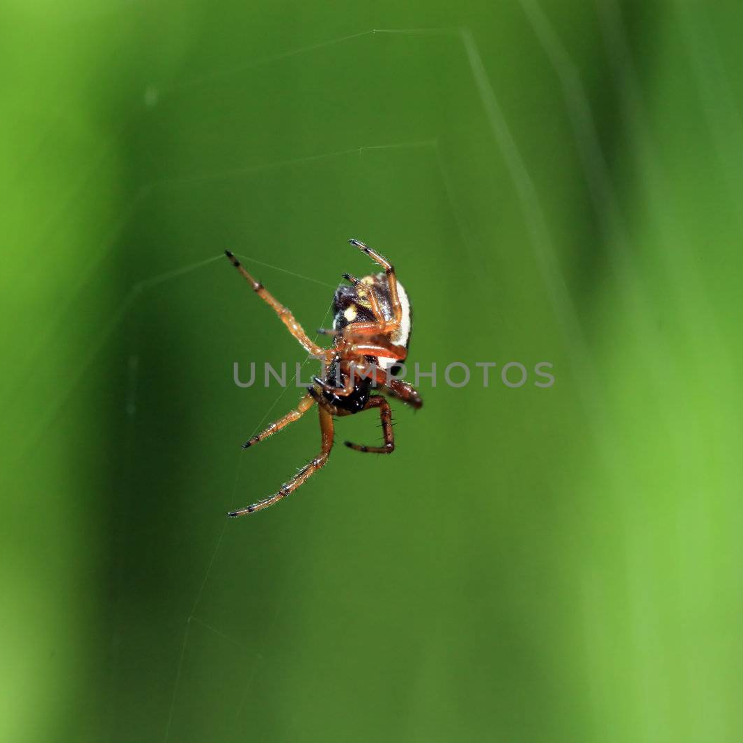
Question: Depth estimate for the spider at x=348, y=362, please.
Answer: 49mm

